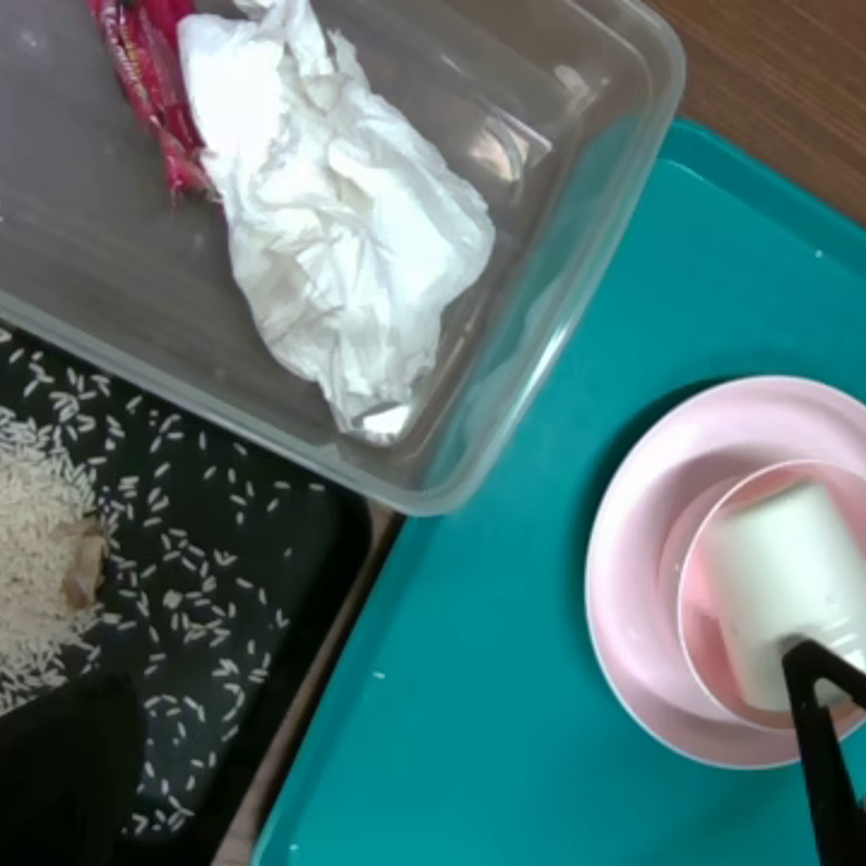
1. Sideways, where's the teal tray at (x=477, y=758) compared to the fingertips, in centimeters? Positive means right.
-2.0
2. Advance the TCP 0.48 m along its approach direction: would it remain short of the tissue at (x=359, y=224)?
No.
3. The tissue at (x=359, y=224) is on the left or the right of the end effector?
left
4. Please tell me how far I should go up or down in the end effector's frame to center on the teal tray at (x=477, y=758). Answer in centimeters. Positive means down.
22.0
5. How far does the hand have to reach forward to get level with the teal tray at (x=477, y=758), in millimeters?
186
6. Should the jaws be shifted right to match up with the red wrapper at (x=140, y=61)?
No.
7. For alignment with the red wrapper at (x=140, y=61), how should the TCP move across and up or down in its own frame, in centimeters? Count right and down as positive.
(-13.4, -7.1)
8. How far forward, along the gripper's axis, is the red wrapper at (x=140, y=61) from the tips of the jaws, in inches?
9.1
